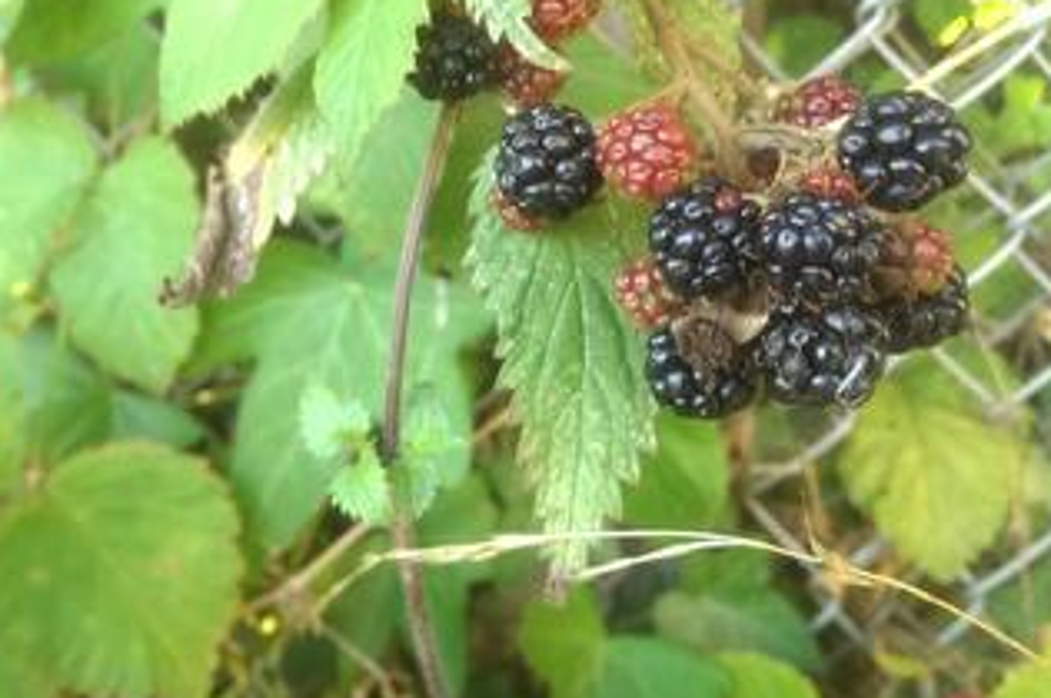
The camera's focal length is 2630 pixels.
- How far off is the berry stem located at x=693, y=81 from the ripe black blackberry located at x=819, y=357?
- about 6.2 centimetres
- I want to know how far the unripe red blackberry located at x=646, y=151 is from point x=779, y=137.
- about 2.4 centimetres
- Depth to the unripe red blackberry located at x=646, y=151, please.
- about 41.5 centimetres
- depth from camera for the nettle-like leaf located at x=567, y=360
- about 43.7 centimetres
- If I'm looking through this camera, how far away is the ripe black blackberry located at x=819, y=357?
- about 39.8 centimetres
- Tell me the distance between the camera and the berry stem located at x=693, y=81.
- about 43.7 centimetres
